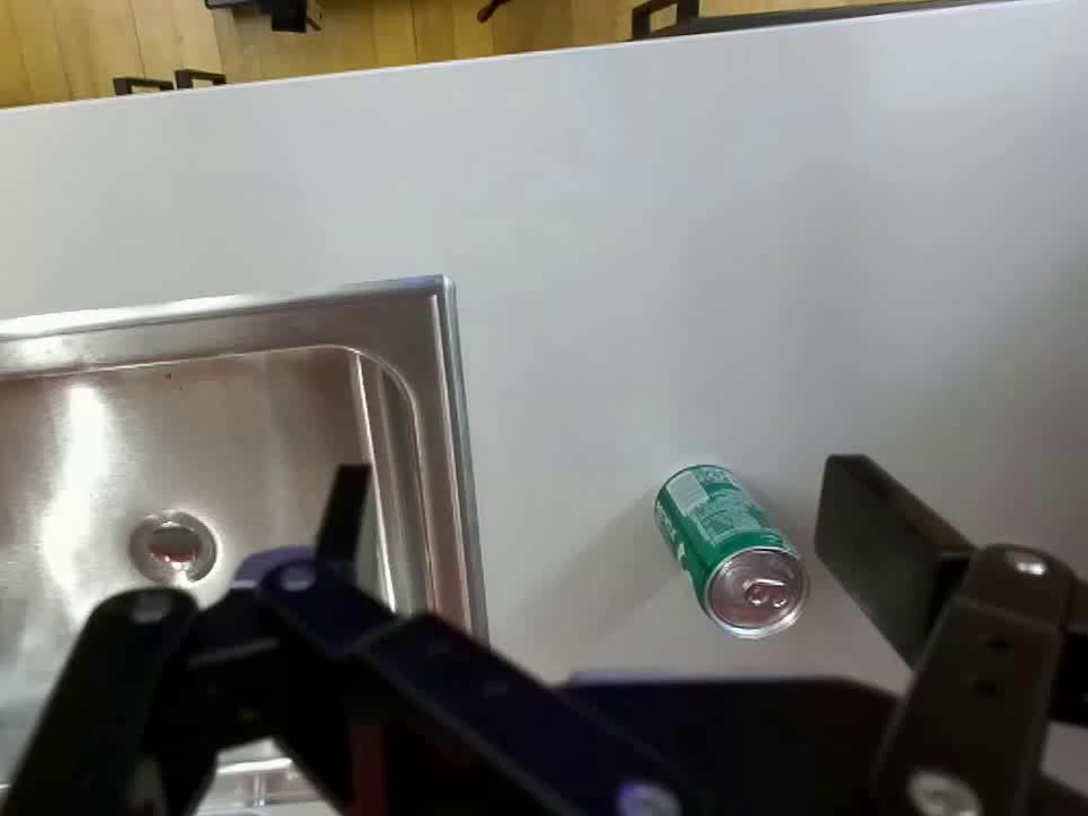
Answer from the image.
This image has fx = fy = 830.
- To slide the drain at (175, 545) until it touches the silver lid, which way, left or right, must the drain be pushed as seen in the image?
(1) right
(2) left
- (1)
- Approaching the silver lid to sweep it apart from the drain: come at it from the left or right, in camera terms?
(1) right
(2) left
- (2)
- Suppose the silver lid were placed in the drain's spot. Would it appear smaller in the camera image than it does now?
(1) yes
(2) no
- (1)
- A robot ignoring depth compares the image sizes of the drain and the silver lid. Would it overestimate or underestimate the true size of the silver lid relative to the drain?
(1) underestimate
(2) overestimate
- (2)
